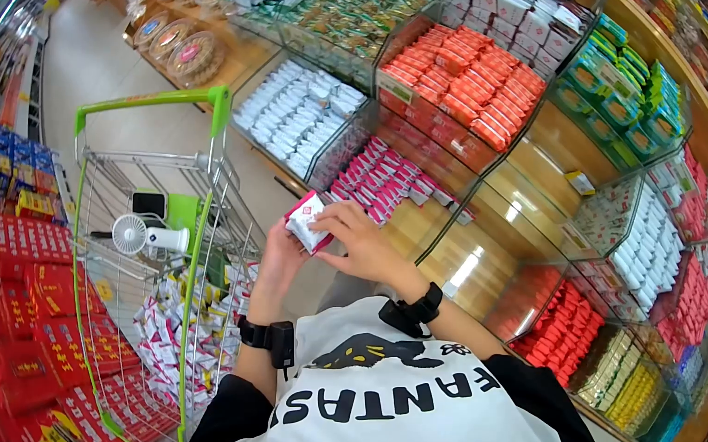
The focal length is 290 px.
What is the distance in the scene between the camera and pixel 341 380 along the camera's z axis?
0.798ft

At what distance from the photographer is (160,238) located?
54.4cm

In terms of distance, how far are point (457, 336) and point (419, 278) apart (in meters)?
0.10

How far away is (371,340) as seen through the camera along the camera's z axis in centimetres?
33.8

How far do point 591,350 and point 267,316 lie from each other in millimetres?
836

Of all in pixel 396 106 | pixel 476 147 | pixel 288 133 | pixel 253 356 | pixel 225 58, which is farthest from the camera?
pixel 225 58

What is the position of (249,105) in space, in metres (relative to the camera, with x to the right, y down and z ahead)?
(-0.270, -0.296, 0.658)

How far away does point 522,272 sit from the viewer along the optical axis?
69.4 cm

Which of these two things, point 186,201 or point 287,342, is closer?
point 287,342

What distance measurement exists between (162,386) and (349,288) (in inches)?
37.10

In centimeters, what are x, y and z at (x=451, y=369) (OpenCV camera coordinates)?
(9.6, 15.0, 24.6)

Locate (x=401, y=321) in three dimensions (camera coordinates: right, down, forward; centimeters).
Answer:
(6.7, 14.5, 39.0)

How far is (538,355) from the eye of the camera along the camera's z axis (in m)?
0.53

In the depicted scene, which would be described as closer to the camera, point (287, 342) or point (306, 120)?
point (287, 342)

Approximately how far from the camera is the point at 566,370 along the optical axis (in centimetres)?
51.2

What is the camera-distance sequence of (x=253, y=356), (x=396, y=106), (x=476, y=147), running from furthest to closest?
(x=396, y=106), (x=476, y=147), (x=253, y=356)

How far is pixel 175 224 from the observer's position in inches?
25.32

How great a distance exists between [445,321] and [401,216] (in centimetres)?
45.2

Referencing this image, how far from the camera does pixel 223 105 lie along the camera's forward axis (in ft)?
1.37

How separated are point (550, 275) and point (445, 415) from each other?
21.37 inches

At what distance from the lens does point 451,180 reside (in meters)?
0.71

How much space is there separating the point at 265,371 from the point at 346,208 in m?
0.27

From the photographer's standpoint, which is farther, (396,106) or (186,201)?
(186,201)
